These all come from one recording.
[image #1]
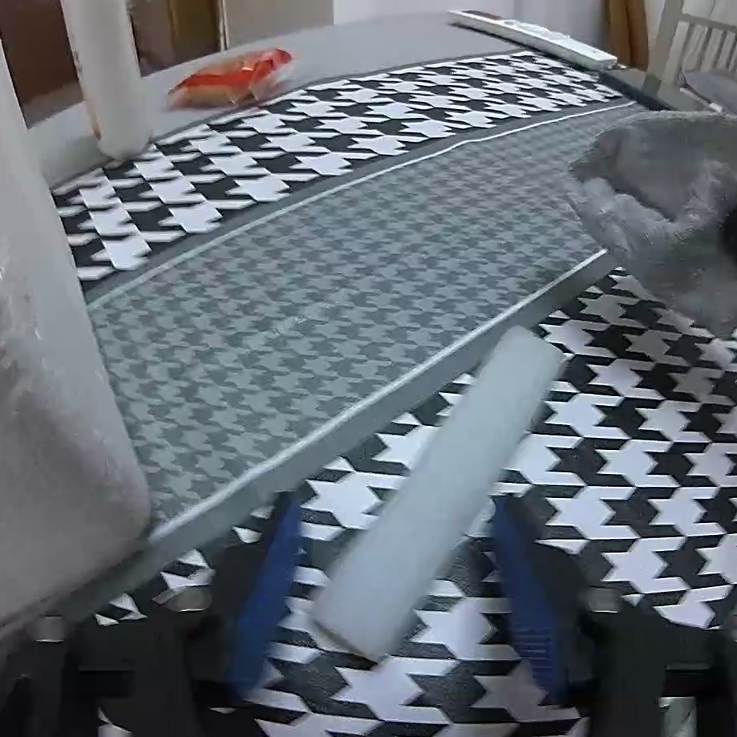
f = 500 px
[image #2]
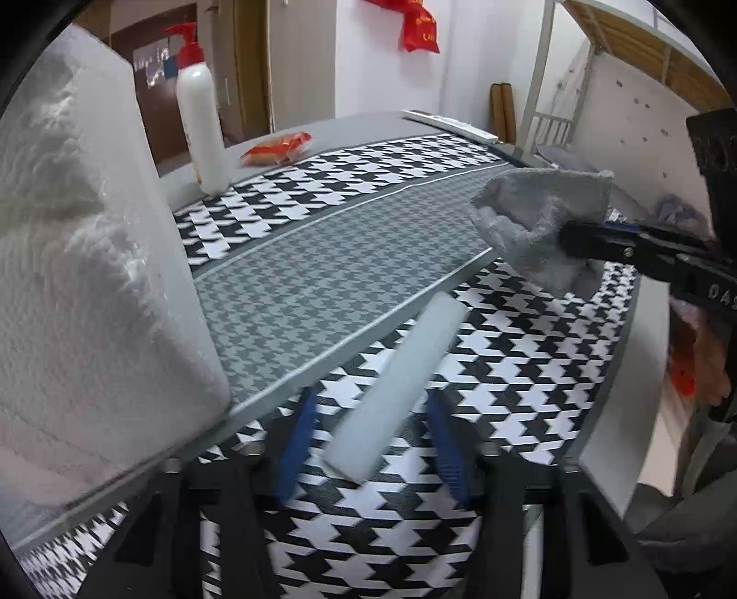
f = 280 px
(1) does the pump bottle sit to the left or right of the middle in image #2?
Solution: left
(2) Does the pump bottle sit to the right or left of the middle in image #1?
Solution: left
